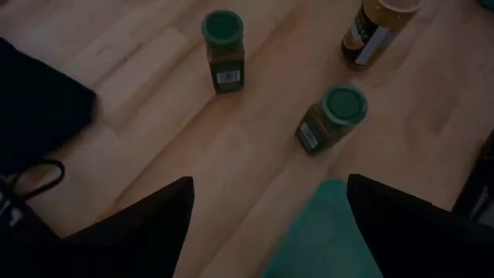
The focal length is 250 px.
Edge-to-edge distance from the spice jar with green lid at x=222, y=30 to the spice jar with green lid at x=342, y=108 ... 9 cm
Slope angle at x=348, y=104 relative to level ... 2°
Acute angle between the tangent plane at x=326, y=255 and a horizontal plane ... 0°
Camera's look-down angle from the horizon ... 73°
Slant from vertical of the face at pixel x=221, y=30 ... 87°
